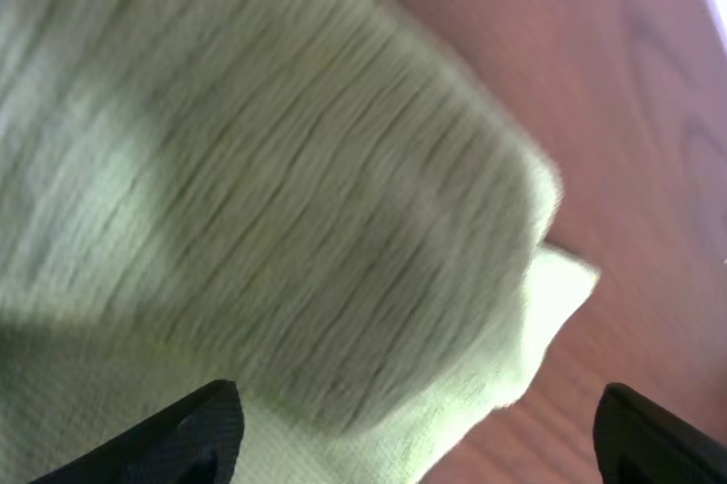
Aligning the fingers with the cloth at pixel x=266, y=196, as seen in the wrist camera, takes a vertical move of 4.1 cm up.
The camera is separated from the cloth at pixel x=266, y=196 by 9.2 cm.
To bring the tool in line with the cloth at pixel x=266, y=196, nudge it left.
